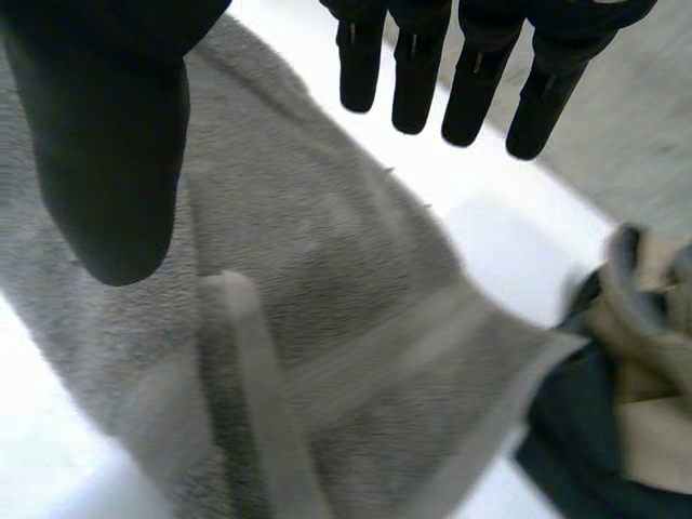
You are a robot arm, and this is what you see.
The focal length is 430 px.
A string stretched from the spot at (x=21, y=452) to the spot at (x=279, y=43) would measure 45.1 cm.
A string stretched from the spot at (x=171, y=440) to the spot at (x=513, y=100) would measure 59.2 cm.
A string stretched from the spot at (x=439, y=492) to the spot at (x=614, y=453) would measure 9.5 cm.
